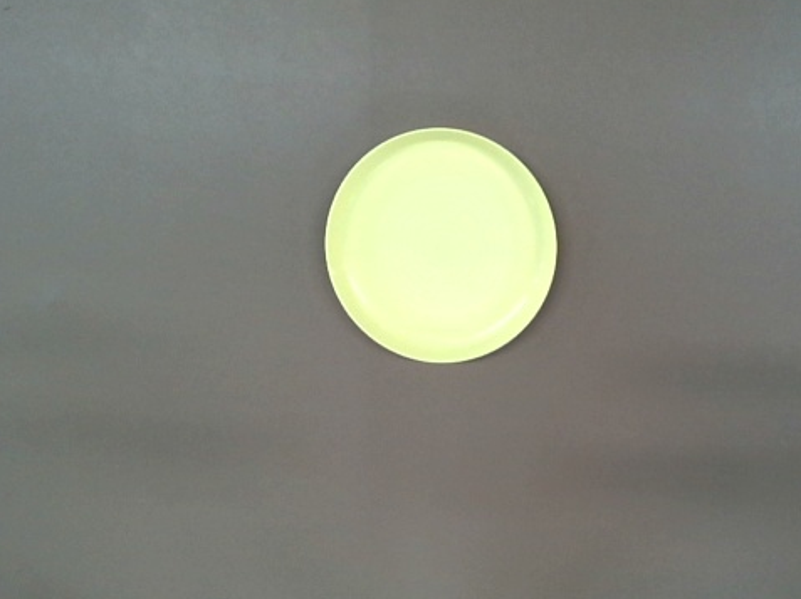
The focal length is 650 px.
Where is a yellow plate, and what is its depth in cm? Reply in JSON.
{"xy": [440, 223], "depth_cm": 52.6}
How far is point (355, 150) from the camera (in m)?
0.516
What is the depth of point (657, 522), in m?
0.602
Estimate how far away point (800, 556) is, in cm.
60.7
